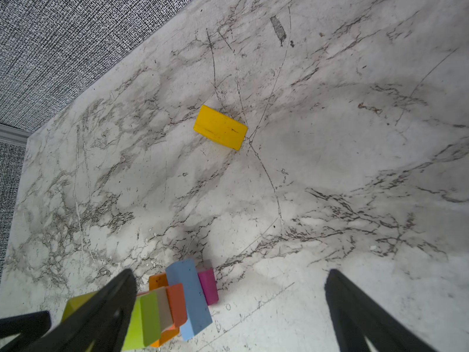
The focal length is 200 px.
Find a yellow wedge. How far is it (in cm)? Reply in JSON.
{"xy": [221, 128], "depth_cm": 22.5}
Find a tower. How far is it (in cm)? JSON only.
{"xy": [177, 301], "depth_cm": 17.1}
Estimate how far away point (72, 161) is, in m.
0.445
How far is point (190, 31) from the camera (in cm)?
32.2
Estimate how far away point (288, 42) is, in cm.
22.7
